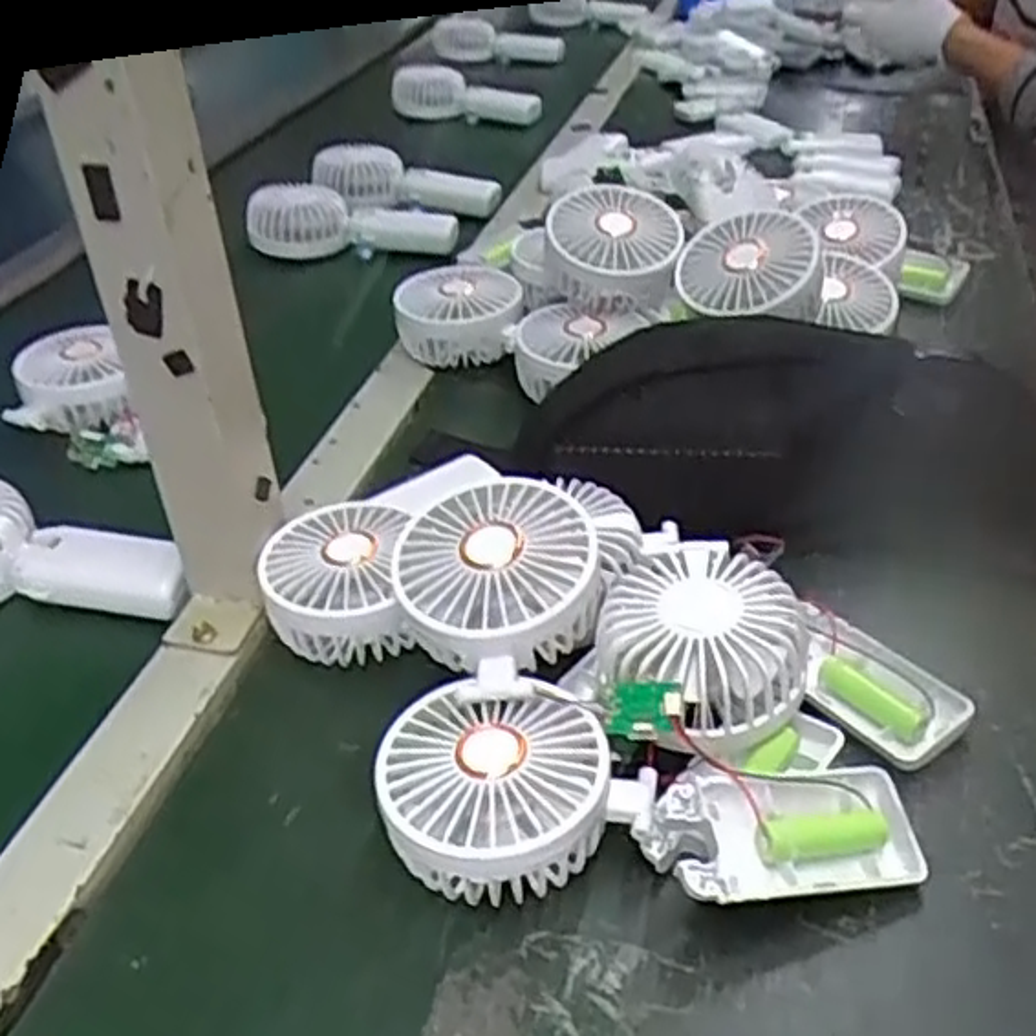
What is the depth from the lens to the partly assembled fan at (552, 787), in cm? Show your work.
Edges: (374, 787), (896, 787)
Real span across the line of sight ≈ 20.0 cm
Span in the image = 896 - 374 = 522 px
Focal length ≈ 1060 px
Distance = focal length × real span / span in the image = 1060 × 20.0 / 522 = 40.6 cm
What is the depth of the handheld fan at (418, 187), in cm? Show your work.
Edges: (310, 170), (502, 189)
Real span across the line of sight ≈ 18.1 cm
Span in the image = √((502 - 310)² + (189 - 170)²) = 193 px
Distance = focal length × real span / span in the image = 1060 × 18.1 / 193 = 99.4 cm
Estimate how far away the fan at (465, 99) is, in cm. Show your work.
Edges: (390, 91), (541, 99)
Real span across the line of sight ≈ 17.9 cm
Span in the image = √((541 - 390)² + (99 - 91)²) = 151 px
Distance = focal length × real span / span in the image = 1060 × 17.9 / 151 = 125.7 cm
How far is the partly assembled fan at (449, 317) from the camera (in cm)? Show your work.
Edges: (393, 313), (523, 313)
Real span across the line of sight ≈ 9.1 cm
Span in the image = 523 - 393 = 130 px
Distance = focal length × real span / span in the image = 1060 × 9.1 / 130 = 74.2 cm
